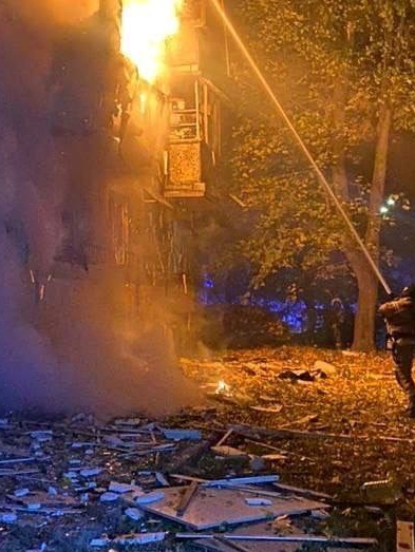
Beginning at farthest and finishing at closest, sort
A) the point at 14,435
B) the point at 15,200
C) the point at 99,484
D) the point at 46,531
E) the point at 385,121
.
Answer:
1. the point at 385,121
2. the point at 15,200
3. the point at 14,435
4. the point at 99,484
5. the point at 46,531

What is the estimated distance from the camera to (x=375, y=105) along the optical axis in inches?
903

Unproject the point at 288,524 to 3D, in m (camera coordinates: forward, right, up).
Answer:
(6.66, 0.51, -1.59)

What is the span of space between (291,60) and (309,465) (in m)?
16.2

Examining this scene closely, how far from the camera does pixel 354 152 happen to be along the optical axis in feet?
87.0

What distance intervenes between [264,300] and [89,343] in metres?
22.4

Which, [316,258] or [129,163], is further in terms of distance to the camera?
[316,258]

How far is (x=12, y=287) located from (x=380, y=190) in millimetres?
13316

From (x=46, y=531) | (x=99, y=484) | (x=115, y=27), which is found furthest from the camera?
(x=115, y=27)

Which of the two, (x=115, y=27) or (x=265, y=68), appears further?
(x=265, y=68)

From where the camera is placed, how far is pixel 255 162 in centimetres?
2390

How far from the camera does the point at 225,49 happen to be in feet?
79.1

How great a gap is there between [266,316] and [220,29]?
871 centimetres

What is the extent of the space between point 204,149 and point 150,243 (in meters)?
2.66

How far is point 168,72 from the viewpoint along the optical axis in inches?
844

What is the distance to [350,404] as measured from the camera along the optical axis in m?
12.8

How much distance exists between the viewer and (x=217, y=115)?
79.1 ft

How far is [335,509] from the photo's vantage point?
7148 millimetres

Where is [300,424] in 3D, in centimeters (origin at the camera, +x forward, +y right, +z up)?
(1105, 99, -159)

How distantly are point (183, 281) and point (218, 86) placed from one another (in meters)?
5.19

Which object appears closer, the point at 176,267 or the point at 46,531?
the point at 46,531

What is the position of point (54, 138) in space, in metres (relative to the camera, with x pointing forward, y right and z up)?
(13.65, -2.20, 1.97)

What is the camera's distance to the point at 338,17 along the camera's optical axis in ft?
71.5
